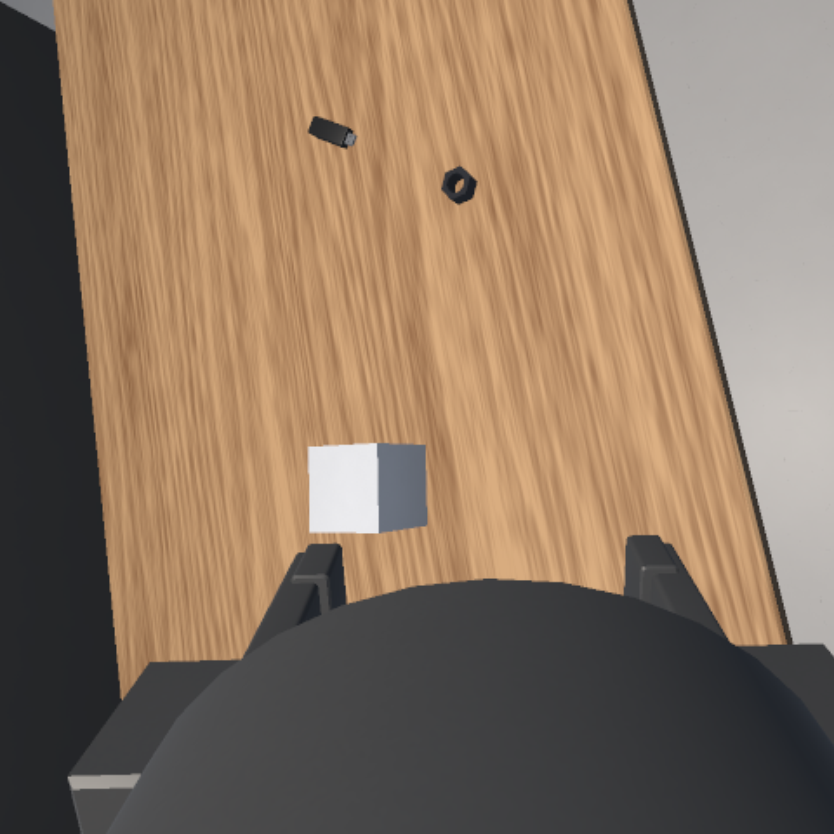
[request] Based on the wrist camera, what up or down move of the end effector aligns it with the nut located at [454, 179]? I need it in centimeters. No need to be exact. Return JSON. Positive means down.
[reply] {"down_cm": -10}
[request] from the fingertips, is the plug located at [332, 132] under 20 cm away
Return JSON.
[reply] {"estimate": false}
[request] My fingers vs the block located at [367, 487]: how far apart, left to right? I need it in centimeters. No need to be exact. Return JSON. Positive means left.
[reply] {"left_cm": 7}
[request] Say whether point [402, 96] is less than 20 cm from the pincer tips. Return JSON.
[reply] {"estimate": false}
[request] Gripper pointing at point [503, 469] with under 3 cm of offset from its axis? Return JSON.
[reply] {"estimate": false}
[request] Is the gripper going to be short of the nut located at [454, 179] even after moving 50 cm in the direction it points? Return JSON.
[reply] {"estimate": false}
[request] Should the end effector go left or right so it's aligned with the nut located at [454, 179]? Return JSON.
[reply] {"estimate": "left"}
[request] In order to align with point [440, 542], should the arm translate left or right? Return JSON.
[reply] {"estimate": "left"}
